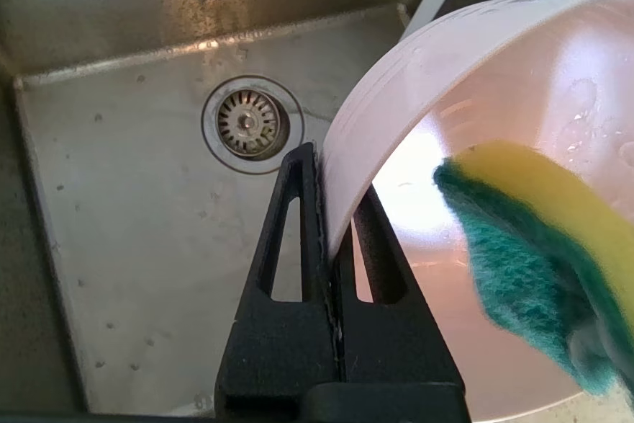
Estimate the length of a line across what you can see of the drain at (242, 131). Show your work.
Physical size ≈ 11.5 cm
Endpoints: (218, 158), (283, 88)
Size in pixels = √((283 − 218)² + (158 − 88)²) = 96 px
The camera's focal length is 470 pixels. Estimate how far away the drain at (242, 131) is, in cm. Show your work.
Depth = focal length × physical size ÷ size in pixels = 470 × 11.5 ÷ 96 = 56.3 cm
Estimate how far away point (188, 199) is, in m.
0.506
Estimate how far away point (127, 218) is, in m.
0.488
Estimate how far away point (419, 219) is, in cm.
17.5
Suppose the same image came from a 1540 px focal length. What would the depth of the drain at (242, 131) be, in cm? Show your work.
Depth = focal length × physical size ÷ size in pixels = 1540 × 11.5 ÷ 96 = 184.5 cm
